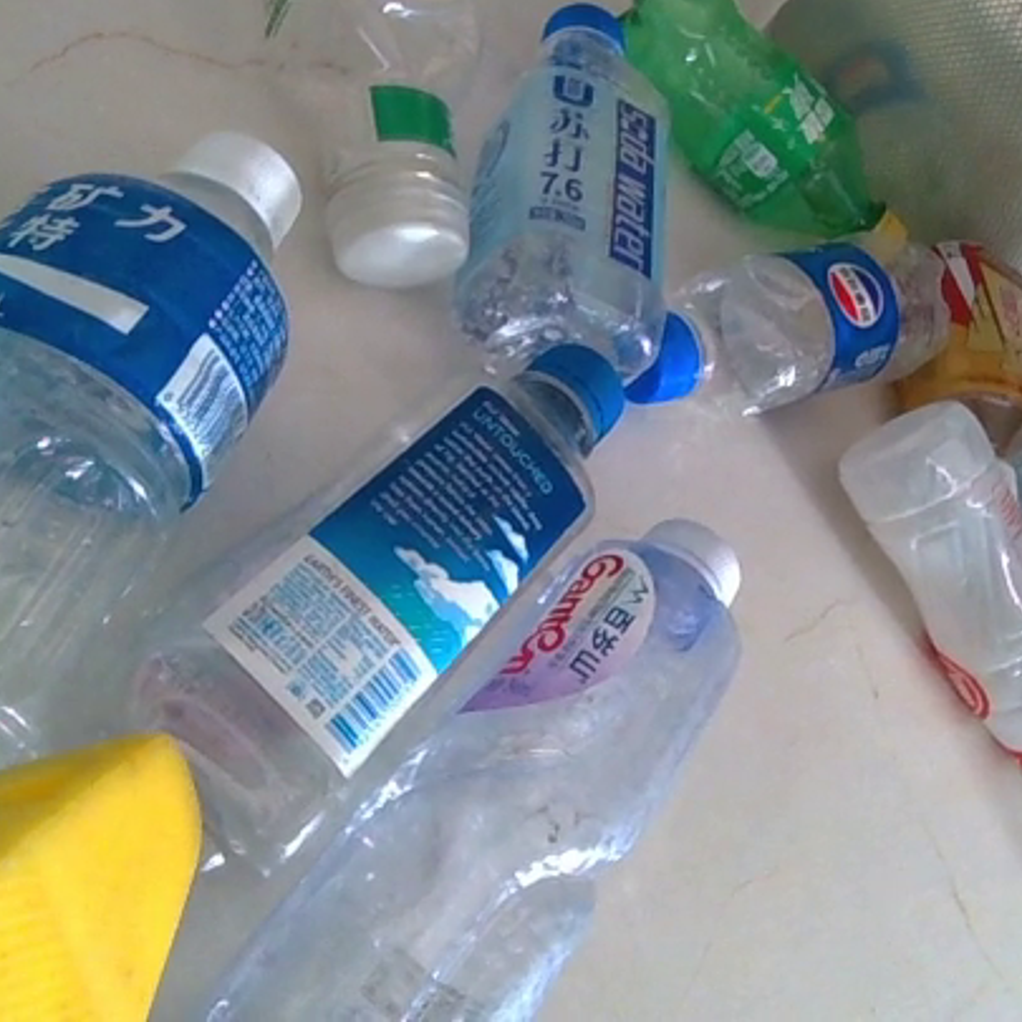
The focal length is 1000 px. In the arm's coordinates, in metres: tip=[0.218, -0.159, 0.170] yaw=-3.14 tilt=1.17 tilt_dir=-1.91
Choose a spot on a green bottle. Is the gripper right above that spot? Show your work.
Green bottle: at (760, 127)
Where the gripper would land: (166, 944)
Error right in the image: about 0.143 m
Error up in the image: about 0.301 m
Image right, in the arm's axes = (cos(yaw), sin(yaw)) = (cos(-3.14), sin(-3.14)) = (-1.000, -0.002)
Image up, in the arm's axes = (-sin(yaw), cos(yaw)) = (0.002, -1.000)
Move = error right * image right + error up * image up = 0.143 * (-1.000, -0.002) + 0.301 * (0.002, -1.000) = (-0.142, -0.301) m
Goal = tip + move = (0.218, -0.159) + (-0.142, -0.301) = (0.076, -0.460) m
Distance to move = sqrt((-0.142)^2 + (-0.301)^2) = 0.333 m
Lined up (within 0.02 m)? 0.333 >= 0.02, so no
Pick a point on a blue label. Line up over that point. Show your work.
Blue label: at (114, 271)
Where the gripper would land: (166, 944)
Error right in the image: about -0.054 m
Error up in the image: about 0.105 m
Image right, in the arm's axes = (cos(yaw), sin(yaw)) = (cos(-3.14), sin(-3.14)) = (-1.000, -0.002)
Image up, in the arm's axes = (-sin(yaw), cos(yaw)) = (0.002, -1.000)
Move = error right * image right + error up * image up = -0.054 * (-1.000, -0.002) + 0.105 * (0.002, -1.000) = (0.054, -0.105) m
Goal = tip + move = (0.218, -0.159) + (0.054, -0.105) = (0.272, -0.264) m
Distance to move = sqrt(0.054^2 + (-0.105)^2) = 0.118 m
Lined up before the move (within 0.02 m)? 0.118 >= 0.02, so no
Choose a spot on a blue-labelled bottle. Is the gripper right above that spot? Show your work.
Blue-labelled bottle: at (569, 200)
Where the gripper would land: (166, 944)
Error right in the image: about 0.049 m
Error up in the image: about 0.192 m
Image right, in the arm's axes = (cos(yaw), sin(yaw)) = (cos(-3.14), sin(-3.14)) = (-1.000, -0.002)
Image up, in the arm's axes = (-sin(yaw), cos(yaw)) = (0.002, -1.000)
Move = error right * image right + error up * image up = 0.049 * (-1.000, -0.002) + 0.192 * (0.002, -1.000) = (-0.049, -0.192) m
Goal = tip + move = (0.218, -0.159) + (-0.049, -0.192) = (0.169, -0.351) m
Distance to move = sqrt((-0.049)^2 + (-0.192)^2) = 0.198 m
Lined up (within 0.02 m)? 0.198 >= 0.02, so no
